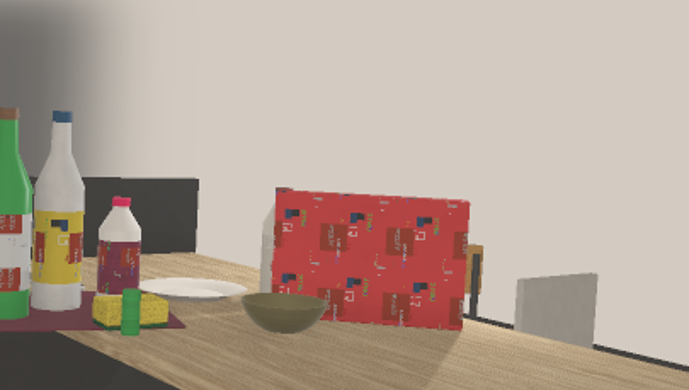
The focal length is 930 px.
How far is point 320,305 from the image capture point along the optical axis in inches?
53.98

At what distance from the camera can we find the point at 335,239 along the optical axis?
142.9 cm

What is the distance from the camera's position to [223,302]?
1.528 m

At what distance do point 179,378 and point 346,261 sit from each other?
40.7 centimetres

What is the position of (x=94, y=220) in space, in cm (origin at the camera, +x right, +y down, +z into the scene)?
(-53.6, 5.6, 194.2)

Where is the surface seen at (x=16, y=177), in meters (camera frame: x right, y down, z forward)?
(-0.464, -0.023, 1.266)

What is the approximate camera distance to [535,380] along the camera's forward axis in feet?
3.819

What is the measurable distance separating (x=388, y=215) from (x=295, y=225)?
0.143m

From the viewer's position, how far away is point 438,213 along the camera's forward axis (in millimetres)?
1423

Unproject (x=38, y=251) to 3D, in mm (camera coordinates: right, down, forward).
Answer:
(-461, 86, 1353)

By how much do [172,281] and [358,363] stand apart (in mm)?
544

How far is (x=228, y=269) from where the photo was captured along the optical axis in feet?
6.200

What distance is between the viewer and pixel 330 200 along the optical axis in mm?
1426

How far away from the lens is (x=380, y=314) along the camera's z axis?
1434 mm

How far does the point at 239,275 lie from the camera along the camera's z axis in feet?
6.007
